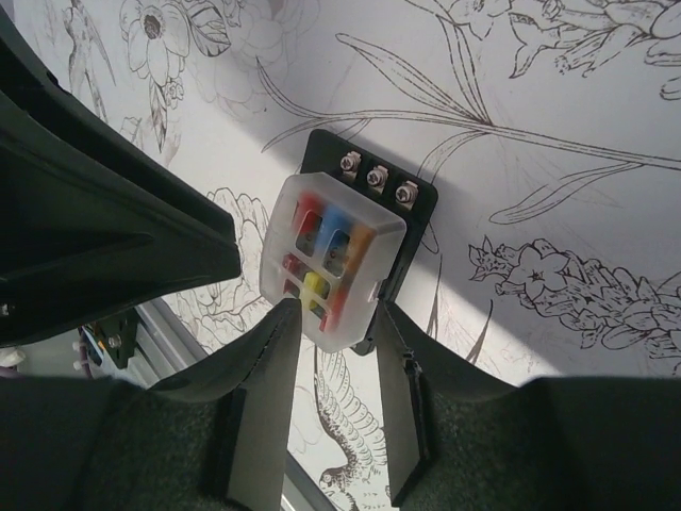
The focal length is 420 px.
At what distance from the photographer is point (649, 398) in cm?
3.4

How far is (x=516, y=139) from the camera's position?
0.459ft

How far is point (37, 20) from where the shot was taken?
1.396 ft

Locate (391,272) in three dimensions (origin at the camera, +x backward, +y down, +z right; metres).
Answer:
(-0.171, 0.006, 0.019)

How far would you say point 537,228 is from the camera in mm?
140

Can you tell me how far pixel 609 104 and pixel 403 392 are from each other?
10.5 centimetres

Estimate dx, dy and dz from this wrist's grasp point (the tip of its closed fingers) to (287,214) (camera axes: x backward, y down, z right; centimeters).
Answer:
(-2.7, -3.6, -1.8)

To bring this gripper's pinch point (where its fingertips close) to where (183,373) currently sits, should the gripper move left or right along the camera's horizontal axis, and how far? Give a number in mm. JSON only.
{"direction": "left", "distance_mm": 26}

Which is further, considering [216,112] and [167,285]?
[216,112]

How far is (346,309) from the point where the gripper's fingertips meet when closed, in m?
0.017

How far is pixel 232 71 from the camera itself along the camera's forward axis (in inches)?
9.14

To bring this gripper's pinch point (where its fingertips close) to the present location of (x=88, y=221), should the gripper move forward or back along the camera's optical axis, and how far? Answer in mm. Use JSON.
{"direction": "back", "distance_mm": 22}

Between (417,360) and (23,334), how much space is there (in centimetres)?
12.0

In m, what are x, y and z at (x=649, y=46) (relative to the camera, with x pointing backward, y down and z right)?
(-0.113, -0.058, 0.084)

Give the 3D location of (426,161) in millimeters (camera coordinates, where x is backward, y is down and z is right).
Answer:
(-163, -38, 32)

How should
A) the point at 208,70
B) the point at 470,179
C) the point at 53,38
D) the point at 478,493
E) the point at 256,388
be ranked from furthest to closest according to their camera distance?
the point at 53,38
the point at 208,70
the point at 470,179
the point at 256,388
the point at 478,493

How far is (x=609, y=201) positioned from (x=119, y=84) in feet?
1.136

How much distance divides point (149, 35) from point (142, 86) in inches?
1.41

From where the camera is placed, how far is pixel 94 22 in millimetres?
338

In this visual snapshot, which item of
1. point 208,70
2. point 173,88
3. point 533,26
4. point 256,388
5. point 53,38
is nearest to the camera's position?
point 256,388

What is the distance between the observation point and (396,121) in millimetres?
169

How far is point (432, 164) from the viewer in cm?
16.1

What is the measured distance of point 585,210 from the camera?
0.129 m

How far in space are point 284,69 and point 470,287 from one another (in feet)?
0.453

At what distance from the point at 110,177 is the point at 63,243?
25 mm

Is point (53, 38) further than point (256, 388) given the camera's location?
Yes

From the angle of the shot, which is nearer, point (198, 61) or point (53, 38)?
point (198, 61)
